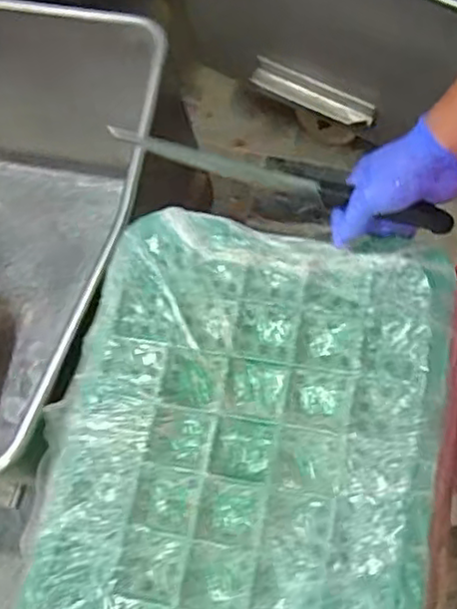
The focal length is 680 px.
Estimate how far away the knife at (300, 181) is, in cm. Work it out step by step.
Edges: (109, 126), (453, 226)
Physical span across the line of sight ≈ 35.1 cm
Span in the image = sqrt((453 - 109)^2 + (226 - 126)^2) = 358 px
Distance = focal length * physical span / span in the image = 680 * 35.1 / 358 = 66.7 cm
